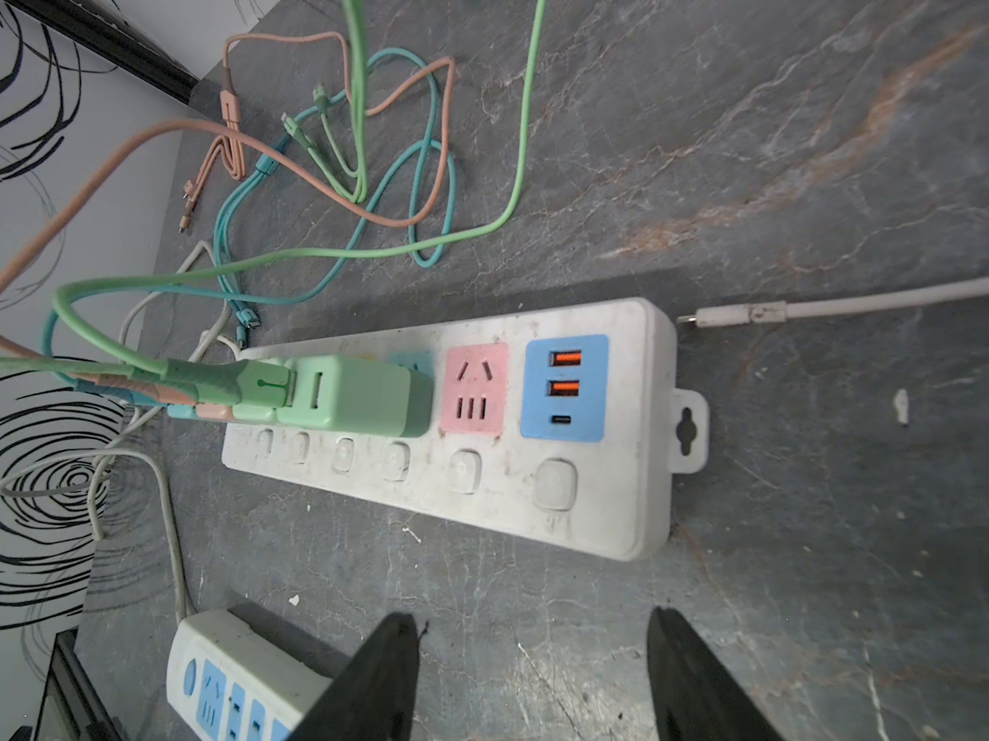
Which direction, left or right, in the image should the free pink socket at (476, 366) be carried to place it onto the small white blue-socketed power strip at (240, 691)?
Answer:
left
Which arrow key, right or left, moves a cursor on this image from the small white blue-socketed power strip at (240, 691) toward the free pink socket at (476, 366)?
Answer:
right
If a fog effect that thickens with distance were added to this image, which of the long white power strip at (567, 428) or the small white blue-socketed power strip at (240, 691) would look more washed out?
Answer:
the small white blue-socketed power strip
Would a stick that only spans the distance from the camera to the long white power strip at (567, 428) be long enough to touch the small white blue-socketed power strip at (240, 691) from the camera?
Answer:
no
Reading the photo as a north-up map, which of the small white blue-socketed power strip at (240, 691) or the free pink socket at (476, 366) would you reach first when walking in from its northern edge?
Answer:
the free pink socket
